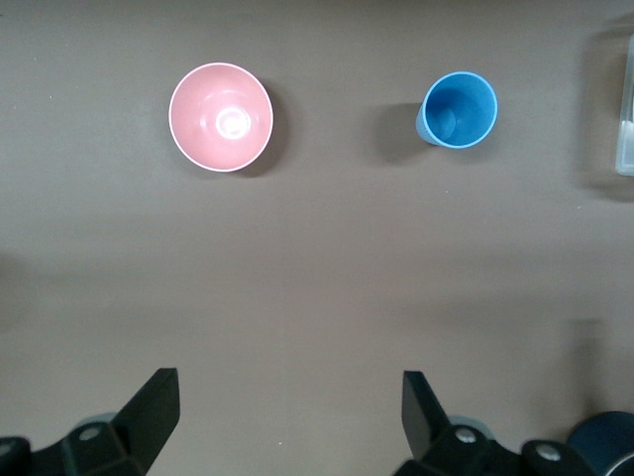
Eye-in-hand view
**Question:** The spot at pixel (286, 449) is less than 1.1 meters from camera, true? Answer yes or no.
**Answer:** yes

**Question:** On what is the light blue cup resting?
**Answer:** On a plain grey surface

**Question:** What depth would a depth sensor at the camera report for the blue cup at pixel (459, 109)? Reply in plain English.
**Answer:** It's about 0.504 meters away.

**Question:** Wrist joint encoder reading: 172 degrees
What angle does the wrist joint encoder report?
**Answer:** 172 degrees

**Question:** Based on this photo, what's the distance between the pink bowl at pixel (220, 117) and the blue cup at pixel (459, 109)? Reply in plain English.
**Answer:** ~0.323 meters

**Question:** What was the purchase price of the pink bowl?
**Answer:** The price of the pink bowl cannot be determined from the photograph.

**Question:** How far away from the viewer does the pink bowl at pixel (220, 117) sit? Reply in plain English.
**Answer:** Approximately 0.531 meters.

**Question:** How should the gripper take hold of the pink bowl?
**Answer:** It should lower one finger inside the bowl and one outside, then close gently on the rim.

